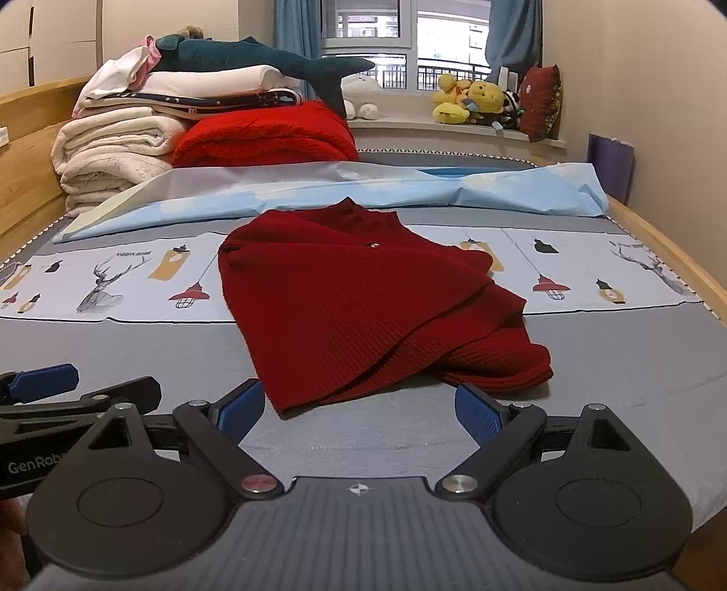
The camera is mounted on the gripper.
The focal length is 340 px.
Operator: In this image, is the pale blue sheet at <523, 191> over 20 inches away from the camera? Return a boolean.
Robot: true
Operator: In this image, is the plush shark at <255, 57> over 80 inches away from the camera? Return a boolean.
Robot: false
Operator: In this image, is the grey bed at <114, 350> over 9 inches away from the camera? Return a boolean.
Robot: true
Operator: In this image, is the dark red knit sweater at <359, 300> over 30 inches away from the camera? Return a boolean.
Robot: false
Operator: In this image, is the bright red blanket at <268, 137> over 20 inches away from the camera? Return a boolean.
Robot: true
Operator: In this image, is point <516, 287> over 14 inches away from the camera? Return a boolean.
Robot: true
